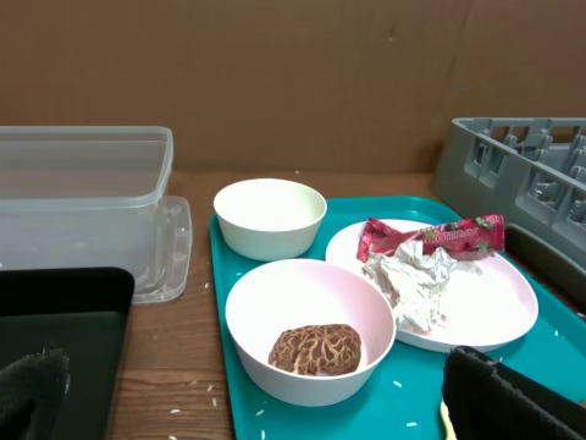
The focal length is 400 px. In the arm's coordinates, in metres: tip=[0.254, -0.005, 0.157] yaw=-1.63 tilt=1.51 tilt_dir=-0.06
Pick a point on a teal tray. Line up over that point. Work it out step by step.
Teal tray: pixel (563, 355)
Spot straight below the gripper: below the picture
Error right in the picture ≈ 0.253 m
Error up in the picture ≈ 0.152 m
Picture right, in the arm's axes = (cos(yaw), sin(yaw)) = (cos(-1.63), sin(-1.63)) = (-0.059, -0.998)
Picture up, in the arm's axes = (-sin(yaw), cos(yaw)) = (0.998, -0.059)
Move = error right × picture right + error up × picture up = 0.253 × (-0.059, -0.998) + 0.152 × (0.998, -0.059) = (0.137, -0.261) m
Goal = tip + move = (0.254, -0.005) + (0.137, -0.261) = (0.391, -0.266) m
Length of the move = √(0.137² + (-0.261)²) = 0.295 m
Lined up already (within 0.02 m)? 0.295 ≥ 0.02, so no
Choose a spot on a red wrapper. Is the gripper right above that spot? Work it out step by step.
Red wrapper: pixel (470, 237)
Spot straight below the gripper: below the picture
Error right in the picture ≈ 0.197 m
Error up in the picture ≈ 0.232 m
Picture right, in the arm's axes = (cos(yaw), sin(yaw)) = (cos(-1.63), sin(-1.63)) = (-0.059, -0.998)
Picture up, in the arm's axes = (-sin(yaw), cos(yaw)) = (0.998, -0.059)
Move = error right × picture right + error up × picture up = 0.197 × (-0.059, -0.998) + 0.232 × (0.998, -0.059) = (0.220, -0.210) m
Goal = tip + move = (0.254, -0.005) + (0.220, -0.210) = (0.474, -0.215) m
Length of the move = √(0.220² + (-0.210)²) = 0.304 m
Lined up (within 0.02 m)? 0.304 ≥ 0.02, so no
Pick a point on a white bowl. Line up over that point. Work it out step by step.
White bowl: pixel (294, 293)
Spot straight below the gripper: below the picture
Error right in the picture ≈ 0.038 m
Error up in the picture ≈ 0.182 m
Picture right, in the arm's axes = (cos(yaw), sin(yaw)) = (cos(-1.63), sin(-1.63)) = (-0.059, -0.998)
Picture up, in the arm's axes = (-sin(yaw), cos(yaw)) = (0.998, -0.059)
Move = error right × picture right + error up × picture up = 0.038 × (-0.059, -0.998) + 0.182 × (0.998, -0.059) = (0.179, -0.049) m
Goal = tip + move = (0.254, -0.005) + (0.179, -0.049) = (0.433, -0.054) m
Length of the move = √(0.179² + (-0.049)²) = 0.186 m
Lined up already (within 0.02 m)? 0.186 ≥ 0.02, so no
